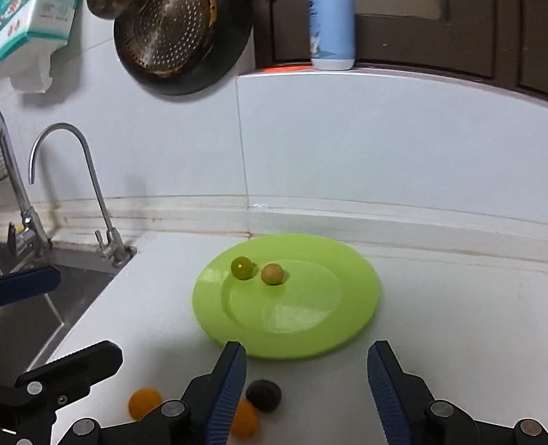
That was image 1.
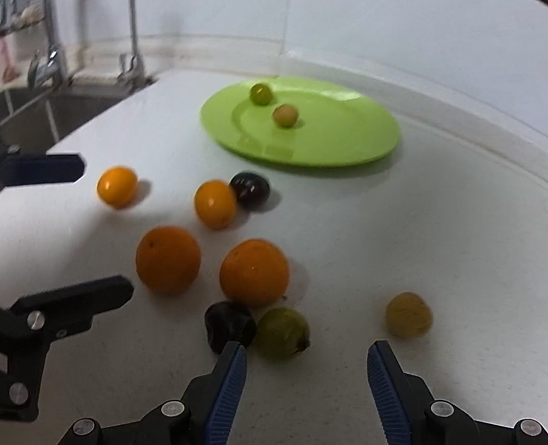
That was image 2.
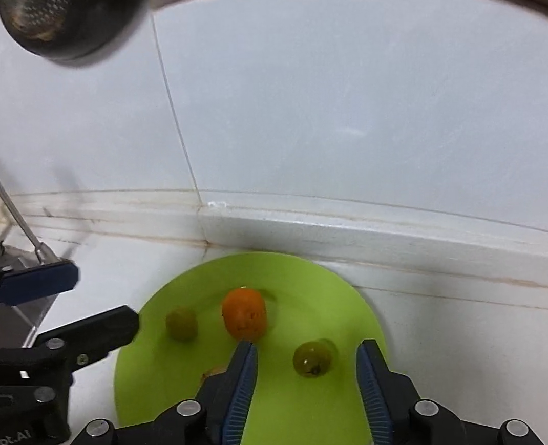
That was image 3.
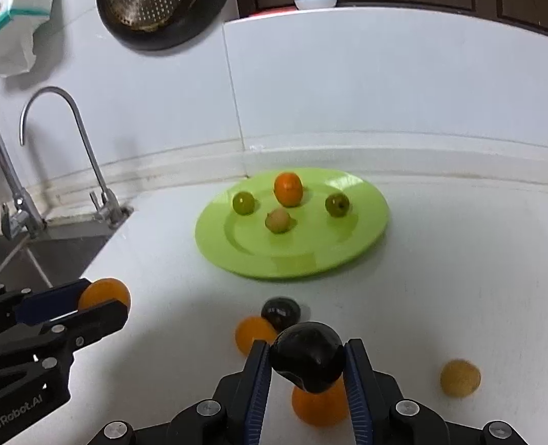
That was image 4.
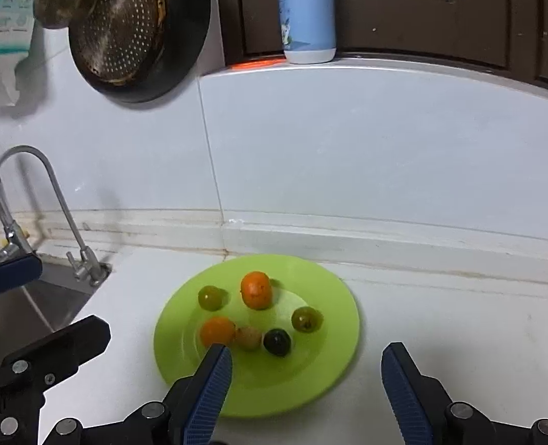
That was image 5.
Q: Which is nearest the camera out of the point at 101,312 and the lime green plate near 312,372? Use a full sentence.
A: From the camera's viewpoint, the closer of the point at 101,312 and the lime green plate near 312,372 is the lime green plate near 312,372.
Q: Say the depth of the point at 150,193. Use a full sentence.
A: Looking through the camera, the point at 150,193 is about 46.1 cm away.
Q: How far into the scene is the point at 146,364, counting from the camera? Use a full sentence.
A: The camera sees the point at 146,364 at a depth of 30.1 cm.
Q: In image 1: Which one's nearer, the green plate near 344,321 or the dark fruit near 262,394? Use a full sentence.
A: Of the green plate near 344,321 and the dark fruit near 262,394, the one in front from the camera's view is the dark fruit.
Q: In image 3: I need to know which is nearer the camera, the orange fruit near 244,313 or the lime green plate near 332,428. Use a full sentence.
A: Between the orange fruit near 244,313 and the lime green plate near 332,428, the one closer to the camera is the lime green plate.
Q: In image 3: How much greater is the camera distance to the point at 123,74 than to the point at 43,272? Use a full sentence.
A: The distance from the camera to the point at 123,74 exceeds that to the point at 43,272 by 10.1 cm.
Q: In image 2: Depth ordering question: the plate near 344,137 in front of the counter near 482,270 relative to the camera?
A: No
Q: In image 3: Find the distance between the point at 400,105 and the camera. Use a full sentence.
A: The z-distance from the camera to the point at 400,105 is 20.4 cm.
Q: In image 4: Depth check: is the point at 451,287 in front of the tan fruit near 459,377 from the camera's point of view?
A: No
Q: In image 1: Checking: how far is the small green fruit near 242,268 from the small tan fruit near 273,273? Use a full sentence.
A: A straight line from the small green fruit near 242,268 to the small tan fruit near 273,273 would be 4.1 cm long.
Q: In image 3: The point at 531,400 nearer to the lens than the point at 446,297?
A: Yes
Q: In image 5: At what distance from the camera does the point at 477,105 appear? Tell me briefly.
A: The point at 477,105 sits 26.5 cm from the camera.
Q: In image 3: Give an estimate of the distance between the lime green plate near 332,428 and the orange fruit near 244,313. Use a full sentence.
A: The direct distance between the lime green plate near 332,428 and the orange fruit near 244,313 works out to 10.6 cm.
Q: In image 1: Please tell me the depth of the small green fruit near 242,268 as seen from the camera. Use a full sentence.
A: From where the picture was taken, the small green fruit near 242,268 is about 39.4 cm away.
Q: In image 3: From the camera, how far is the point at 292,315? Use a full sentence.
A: The camera is separated from the point at 292,315 by 25.6 cm.
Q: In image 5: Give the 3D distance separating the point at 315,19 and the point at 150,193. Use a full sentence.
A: The segment joining the point at 315,19 and the point at 150,193 has a length of 33.4 cm.
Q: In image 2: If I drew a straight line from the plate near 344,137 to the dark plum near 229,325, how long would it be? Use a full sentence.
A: The 3D distance between the plate near 344,137 and the dark plum near 229,325 comes to 24.4 cm.
